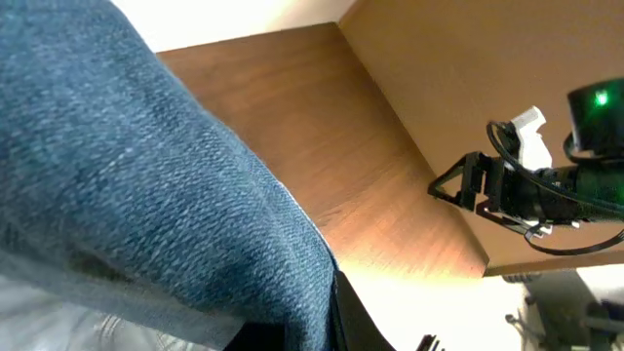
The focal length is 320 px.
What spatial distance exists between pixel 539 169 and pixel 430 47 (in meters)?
0.526

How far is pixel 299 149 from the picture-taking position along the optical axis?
64.7 cm

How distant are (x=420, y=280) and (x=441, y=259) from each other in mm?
100

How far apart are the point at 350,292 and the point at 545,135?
0.789 meters

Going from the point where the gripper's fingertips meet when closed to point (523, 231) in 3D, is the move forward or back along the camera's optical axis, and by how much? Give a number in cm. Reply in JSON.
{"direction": "forward", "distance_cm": 27.7}

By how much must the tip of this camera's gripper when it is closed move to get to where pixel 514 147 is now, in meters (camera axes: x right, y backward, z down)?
(0.241, -0.280, -0.068)

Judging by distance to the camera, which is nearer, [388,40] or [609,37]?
[609,37]

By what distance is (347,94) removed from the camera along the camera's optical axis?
2.613ft

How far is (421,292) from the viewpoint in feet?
2.272

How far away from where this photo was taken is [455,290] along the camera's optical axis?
0.758 m

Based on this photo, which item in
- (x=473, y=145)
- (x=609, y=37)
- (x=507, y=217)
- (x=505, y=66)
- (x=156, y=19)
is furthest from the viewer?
(x=473, y=145)

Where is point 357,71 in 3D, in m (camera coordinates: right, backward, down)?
(0.120, -0.856, -0.283)

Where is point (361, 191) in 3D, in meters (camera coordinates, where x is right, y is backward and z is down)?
(0.106, -0.700, 0.034)

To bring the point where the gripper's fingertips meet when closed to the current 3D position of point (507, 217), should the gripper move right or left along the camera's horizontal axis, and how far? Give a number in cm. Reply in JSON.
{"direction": "right", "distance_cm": 22.6}

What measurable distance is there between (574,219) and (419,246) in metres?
0.454

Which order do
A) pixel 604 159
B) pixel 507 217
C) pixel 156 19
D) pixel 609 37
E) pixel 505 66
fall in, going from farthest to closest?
pixel 505 66 → pixel 609 37 → pixel 156 19 → pixel 507 217 → pixel 604 159

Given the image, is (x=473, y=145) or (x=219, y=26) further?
(x=473, y=145)

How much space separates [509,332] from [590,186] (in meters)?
2.496

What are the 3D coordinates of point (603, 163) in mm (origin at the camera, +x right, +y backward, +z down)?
(266, -288, -12)

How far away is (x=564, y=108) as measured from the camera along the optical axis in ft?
2.117

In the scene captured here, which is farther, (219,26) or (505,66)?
(505,66)

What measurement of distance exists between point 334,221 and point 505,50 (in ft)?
1.701

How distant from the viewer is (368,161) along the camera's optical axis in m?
0.749

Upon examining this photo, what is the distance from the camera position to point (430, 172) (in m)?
0.877

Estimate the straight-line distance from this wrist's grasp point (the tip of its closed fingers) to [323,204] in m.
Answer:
0.534

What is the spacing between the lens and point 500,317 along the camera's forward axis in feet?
7.304

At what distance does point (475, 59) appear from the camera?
28.22 inches
